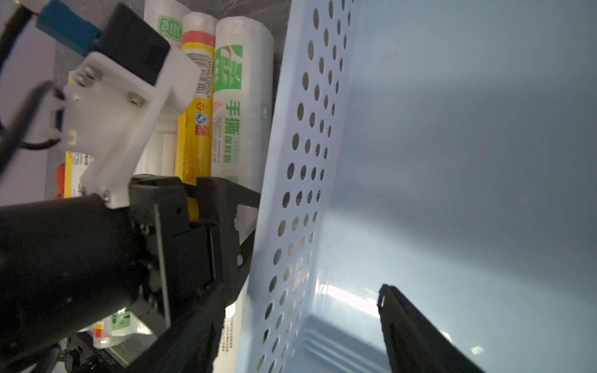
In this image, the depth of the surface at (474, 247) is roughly 13.2 cm.
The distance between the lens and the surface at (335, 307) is 16.9 cm.
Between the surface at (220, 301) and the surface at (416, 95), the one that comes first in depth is the surface at (220, 301).
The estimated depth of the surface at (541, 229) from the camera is 12.0 cm.
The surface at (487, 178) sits 13.0 cm from the camera.
